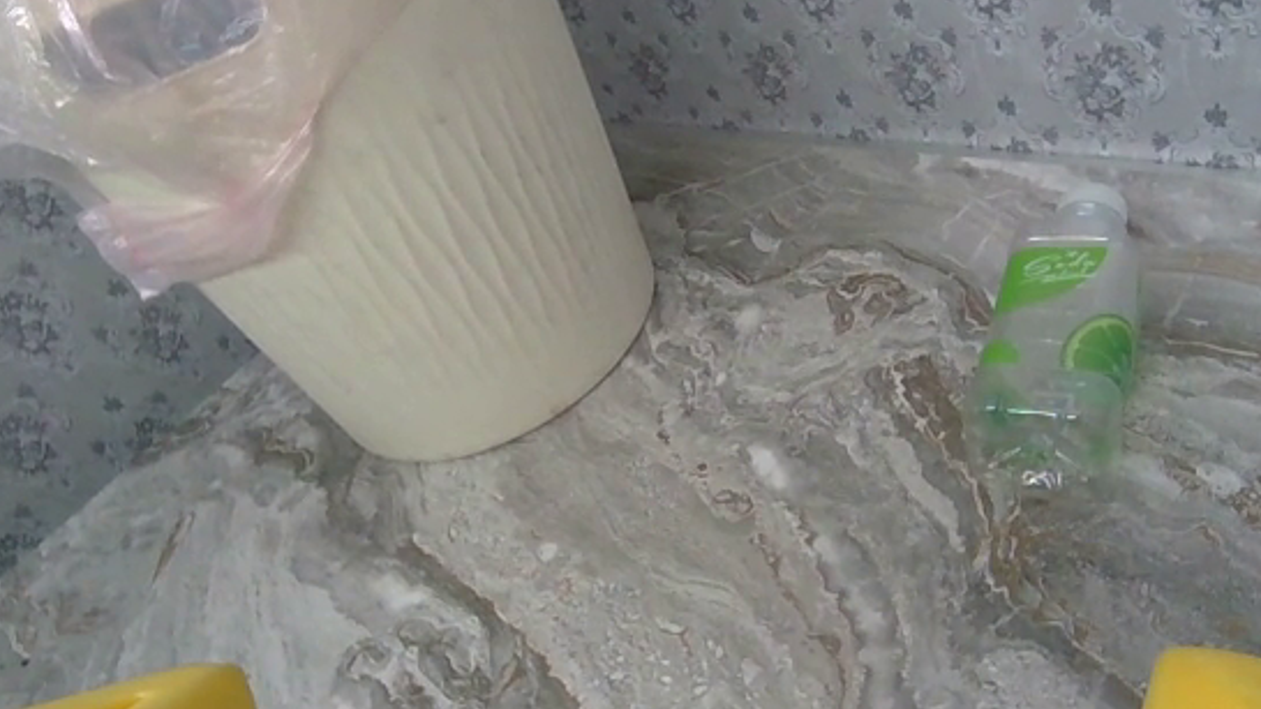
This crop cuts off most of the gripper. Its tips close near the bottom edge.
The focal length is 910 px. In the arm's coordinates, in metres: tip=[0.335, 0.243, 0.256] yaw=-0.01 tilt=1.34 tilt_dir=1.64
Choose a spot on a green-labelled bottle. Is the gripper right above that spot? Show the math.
Green-labelled bottle: pixel (1058, 347)
Going straight down, the gripper lands: below the image
Offset right in the image ≈ 0.092 m
Offset up in the image ≈ 0.220 m
Image right, in the arm's axes = (cos(yaw), sin(yaw)) = (cos(-0.01), sin(-0.01)) = (1.000, -0.010)
Image up, in the arm's axes = (-sin(yaw), cos(yaw)) = (0.010, 1.000)
Move = offset right × image right + offset up × image up = 0.092 × (1.000, -0.010) + 0.220 × (0.010, 1.000) = (0.094, 0.219) m
Target = tip + move = (0.335, 0.243) + (0.094, 0.219) = (0.429, 0.462) m
Distance to move = √(0.094² + 0.219²) = 0.238 m
Lined up (within 0.02 m)? 0.238 ≥ 0.02, so no
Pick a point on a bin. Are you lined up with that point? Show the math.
Bin: pixel (446, 266)
Going straight down, the gripper lands: below the image
Offset right in the image ≈ -0.155 m
Offset up in the image ≈ 0.302 m
Image right, in the arm's axes = (cos(yaw), sin(yaw)) = (cos(-0.01), sin(-0.01)) = (1.000, -0.010)
Image up, in the arm's axes = (-sin(yaw), cos(yaw)) = (0.010, 1.000)
Move = offset right × image right + offset up × image up = -0.155 × (1.000, -0.010) + 0.302 × (0.010, 1.000) = (-0.152, 0.304) m
Target = tip + move = (0.335, 0.243) + (-0.152, 0.304) = (0.183, 0.547) m
Distance to move = √((-0.152)² + 0.304²) = 0.340 m
Lined up (within 0.02 m)? 0.340 ≥ 0.02, so no
